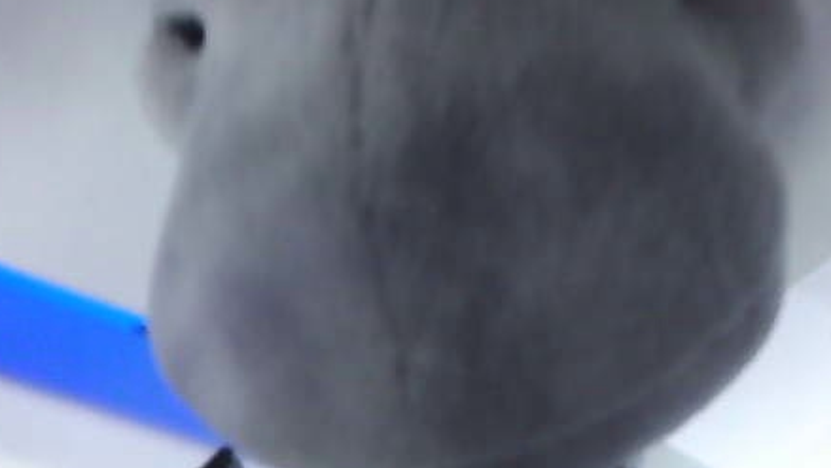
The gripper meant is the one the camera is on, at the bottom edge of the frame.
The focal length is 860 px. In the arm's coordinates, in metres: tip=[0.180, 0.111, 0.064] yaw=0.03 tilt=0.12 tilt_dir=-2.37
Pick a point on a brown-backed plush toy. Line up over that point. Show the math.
Brown-backed plush toy: at (468, 254)
Spot straight below the gripper: (468, 200)
Offset right in the image ≈ 0.007 m
Offset up in the image ≈ 0.037 m (as if seen from straight overhead; perspective puts the point's pixel below the landing spot)
Image right, in the arm's axes = (cos(yaw), sin(yaw)) = (cos(0.03), sin(0.03)) = (1.000, 0.030)
Image up, in the arm's axes = (-sin(yaw), cos(yaw)) = (-0.030, 1.000)
Move = offset right × image right + offset up × image up = 0.007 × (1.000, 0.030) + 0.037 × (-0.030, 1.000) = (0.006, 0.037) m
New position = tip + move = (0.180, 0.111) + (0.006, 0.037) = (0.186, 0.148) m
Length of the move = √(0.006² + 0.037²) = 0.037 m
Already lined up (within 0.02 m)? 0.037 ≥ 0.02, so no
